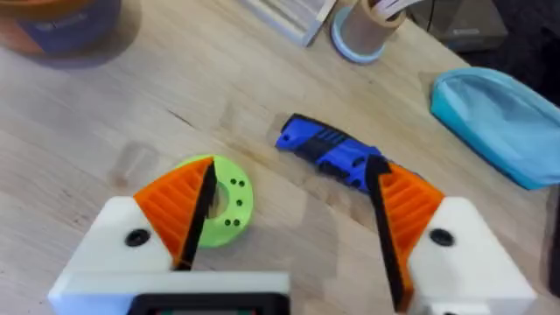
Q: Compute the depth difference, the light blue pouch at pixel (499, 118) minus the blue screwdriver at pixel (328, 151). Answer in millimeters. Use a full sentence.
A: Compared with the blue screwdriver at pixel (328, 151), the light blue pouch at pixel (499, 118) is farther from the lens by 72 millimeters.
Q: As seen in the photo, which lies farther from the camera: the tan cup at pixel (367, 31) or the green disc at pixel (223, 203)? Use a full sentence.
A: Comparing how far the tan cup at pixel (367, 31) and the green disc at pixel (223, 203) are from the camera, the farther is the tan cup.
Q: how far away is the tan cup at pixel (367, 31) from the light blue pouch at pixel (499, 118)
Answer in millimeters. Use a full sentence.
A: The 3D distance between the light blue pouch at pixel (499, 118) and the tan cup at pixel (367, 31) comes to 209 millimeters.
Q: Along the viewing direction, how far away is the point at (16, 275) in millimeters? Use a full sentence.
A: From where the picture was taken, the point at (16, 275) is about 261 millimeters away.
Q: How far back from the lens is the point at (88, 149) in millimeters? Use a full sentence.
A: Judging by eye, the point at (88, 149) is 300 millimeters from the camera.
